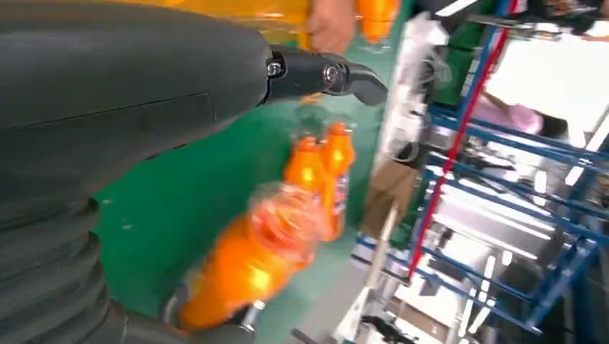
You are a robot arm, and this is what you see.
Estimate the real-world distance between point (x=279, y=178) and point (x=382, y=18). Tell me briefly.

Straight line: 13.6 inches.

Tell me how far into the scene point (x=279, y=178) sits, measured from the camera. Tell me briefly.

Close to 22.2 inches.

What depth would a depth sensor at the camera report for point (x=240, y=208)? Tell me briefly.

The depth is 19.8 inches.

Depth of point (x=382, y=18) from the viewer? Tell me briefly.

Looks like 21.8 inches.

